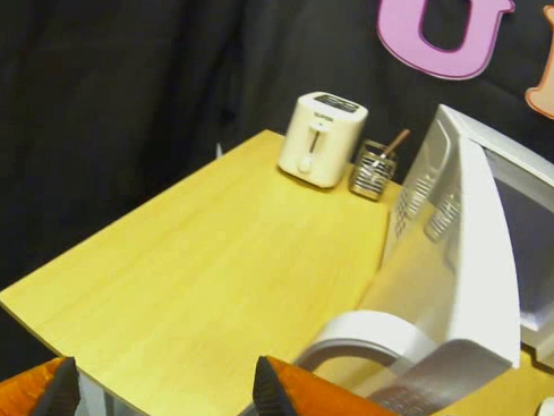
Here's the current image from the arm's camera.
Prompt: From where this photo was taken, how far away is point (206, 340)?
Response: about 318 millimetres

Prompt: From where this photo was taken, how far away is point (154, 0)?
Response: about 504 millimetres

Prompt: From where this photo was taken, how far away is point (22, 323)?
Response: about 258 millimetres

